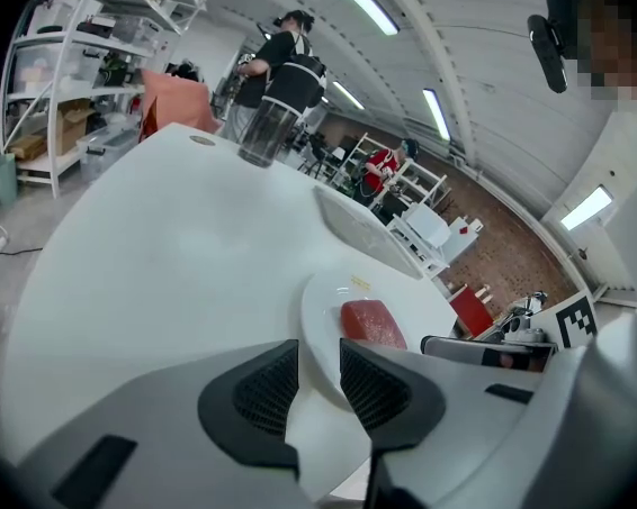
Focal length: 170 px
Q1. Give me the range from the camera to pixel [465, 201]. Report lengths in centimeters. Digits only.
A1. 292.3

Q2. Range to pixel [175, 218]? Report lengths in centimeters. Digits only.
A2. 13.0

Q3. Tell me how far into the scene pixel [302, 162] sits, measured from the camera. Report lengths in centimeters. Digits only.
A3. 315.3

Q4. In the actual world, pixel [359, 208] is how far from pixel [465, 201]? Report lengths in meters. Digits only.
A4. 3.889

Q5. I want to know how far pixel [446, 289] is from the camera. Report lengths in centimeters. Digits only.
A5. 306.9

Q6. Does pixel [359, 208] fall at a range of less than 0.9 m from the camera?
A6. Yes.

